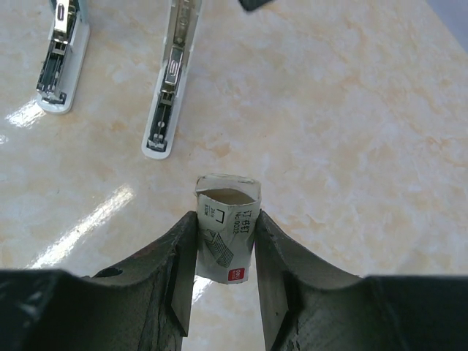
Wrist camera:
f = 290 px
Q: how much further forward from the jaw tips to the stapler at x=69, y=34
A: 196 millimeters along the approach axis.
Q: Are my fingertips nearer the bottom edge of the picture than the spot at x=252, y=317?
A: No.
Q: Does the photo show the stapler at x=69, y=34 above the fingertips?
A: Yes.
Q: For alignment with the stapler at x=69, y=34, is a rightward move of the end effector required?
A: no
